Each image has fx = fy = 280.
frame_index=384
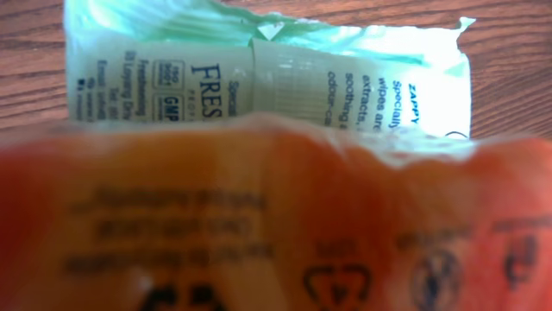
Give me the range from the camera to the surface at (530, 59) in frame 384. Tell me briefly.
Maybe 0.190 m.

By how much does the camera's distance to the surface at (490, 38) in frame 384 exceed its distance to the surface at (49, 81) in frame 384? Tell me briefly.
My estimate is 0.055 m.

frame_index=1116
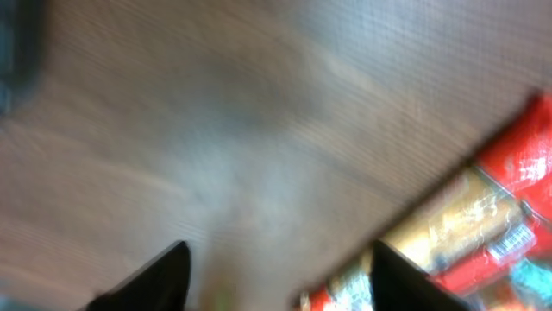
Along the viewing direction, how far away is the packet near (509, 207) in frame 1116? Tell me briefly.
Looks like 0.210 m.

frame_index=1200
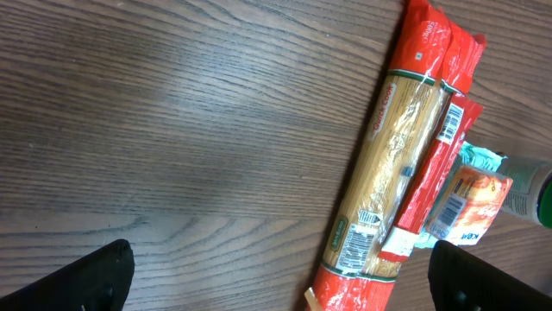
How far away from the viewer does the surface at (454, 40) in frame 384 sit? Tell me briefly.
It's 0.175 m away.

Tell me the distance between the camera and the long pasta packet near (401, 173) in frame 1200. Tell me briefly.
Looks like 0.239 m.

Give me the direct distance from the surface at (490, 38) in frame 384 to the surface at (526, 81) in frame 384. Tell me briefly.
About 0.043 m, straight-line.

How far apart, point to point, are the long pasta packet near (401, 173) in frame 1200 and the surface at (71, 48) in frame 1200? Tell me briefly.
Somewhere around 0.254 m.

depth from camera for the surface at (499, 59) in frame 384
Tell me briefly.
Estimated at 0.184 m.

